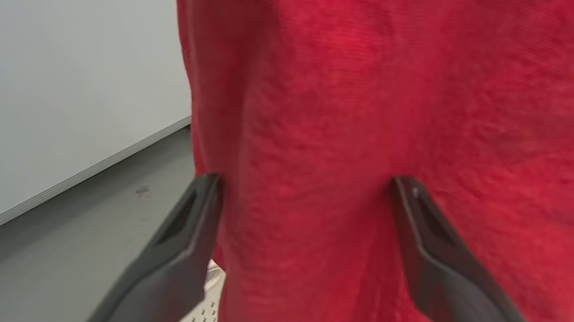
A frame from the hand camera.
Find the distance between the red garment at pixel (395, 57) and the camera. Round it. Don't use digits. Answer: nine centimetres
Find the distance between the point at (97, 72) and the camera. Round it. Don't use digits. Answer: fifty-six centimetres
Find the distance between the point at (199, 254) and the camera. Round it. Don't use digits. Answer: nine centimetres
